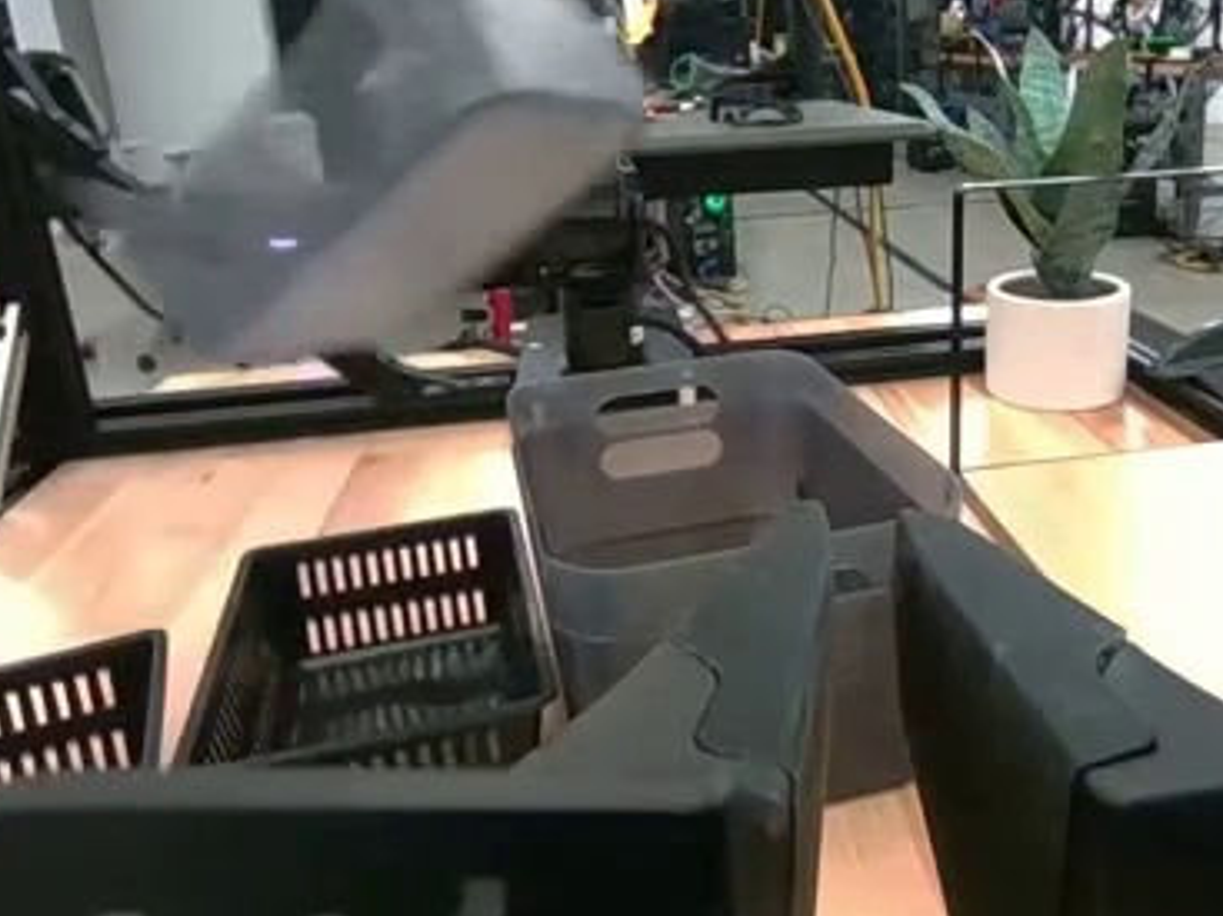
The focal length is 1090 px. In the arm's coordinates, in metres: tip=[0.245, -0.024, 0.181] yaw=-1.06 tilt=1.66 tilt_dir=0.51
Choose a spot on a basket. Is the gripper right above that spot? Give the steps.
Basket: pixel (381, 667)
Going straight down, the gripper lands: below the picture
Offset right in the picture ≈ -0.182 m
Offset up in the picture ≈ 0.304 m
Picture right, in the arm's axes = (cos(yaw), sin(yaw)) = (cos(-1.06), sin(-1.06)) = (0.489, -0.872)
Picture up, in the arm's axes = (-sin(yaw), cos(yaw)) = (0.872, 0.489)
Move = offset right × picture right + offset up × picture up = -0.182 × (0.489, -0.872) + 0.304 × (0.872, 0.489) = (0.176, 0.307) m
New position = tip + move = (0.245, -0.024) + (0.176, 0.307) = (0.421, 0.283) m
Distance to move = √(0.176² + 0.307²) = 0.354 m
Lined up (within 0.02 m)? 0.354 ≥ 0.02, so no
